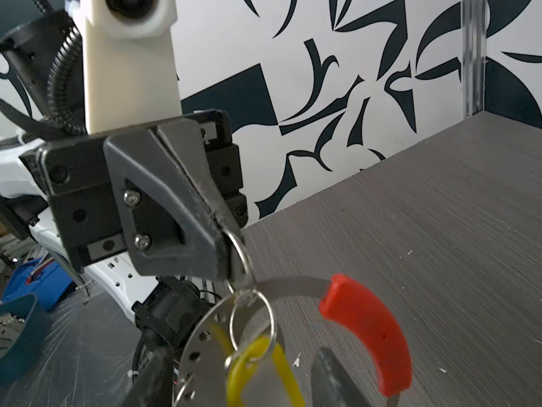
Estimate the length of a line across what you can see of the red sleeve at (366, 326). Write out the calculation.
Physical span ≈ 4.8 cm
Edges: (330, 280), (410, 384)
Span in the image = √((410 − 330)² + (384 − 280)²) = 131 px
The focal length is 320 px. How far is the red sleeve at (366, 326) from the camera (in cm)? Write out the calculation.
Distance = focal length × physical span / span in the image = 320 × 4.8 / 131 = 11.7 cm
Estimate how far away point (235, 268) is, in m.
0.105
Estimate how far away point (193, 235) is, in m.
0.111
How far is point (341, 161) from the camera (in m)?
0.799
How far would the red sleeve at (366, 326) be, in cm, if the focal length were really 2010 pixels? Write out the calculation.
Distance = focal length × physical span / span in the image = 2010 × 4.8 / 131 = 73.6 cm
